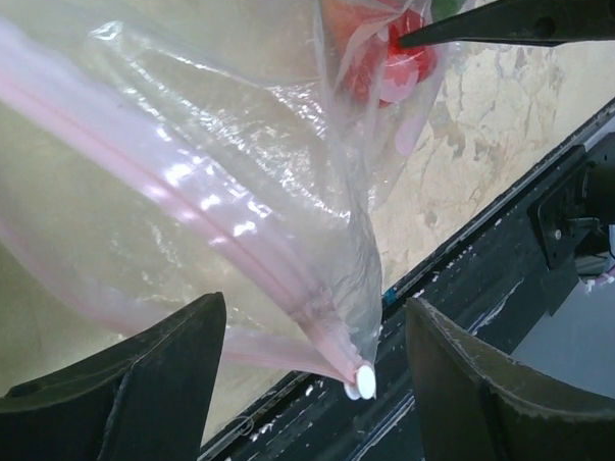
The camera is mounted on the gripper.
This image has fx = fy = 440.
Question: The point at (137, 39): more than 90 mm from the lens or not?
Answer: Yes

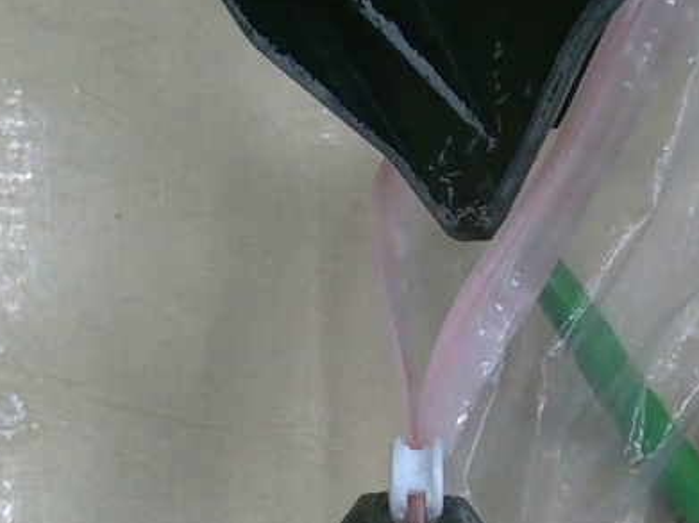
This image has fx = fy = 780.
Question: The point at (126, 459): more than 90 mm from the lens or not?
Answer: Yes

